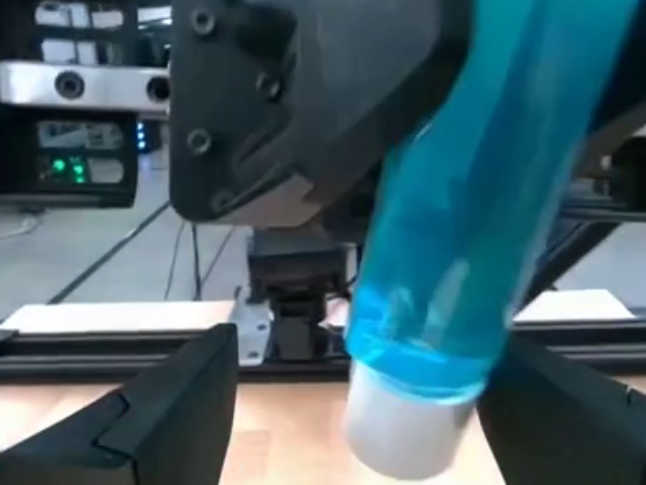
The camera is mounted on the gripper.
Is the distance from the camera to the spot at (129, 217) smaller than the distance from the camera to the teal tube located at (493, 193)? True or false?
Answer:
false
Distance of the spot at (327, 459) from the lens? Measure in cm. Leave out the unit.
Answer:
40.4
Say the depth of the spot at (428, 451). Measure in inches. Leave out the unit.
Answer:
3.6
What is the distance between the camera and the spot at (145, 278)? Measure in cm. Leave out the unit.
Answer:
296.9
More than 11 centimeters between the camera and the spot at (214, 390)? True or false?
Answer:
false
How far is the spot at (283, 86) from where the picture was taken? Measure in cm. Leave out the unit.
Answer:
10.3
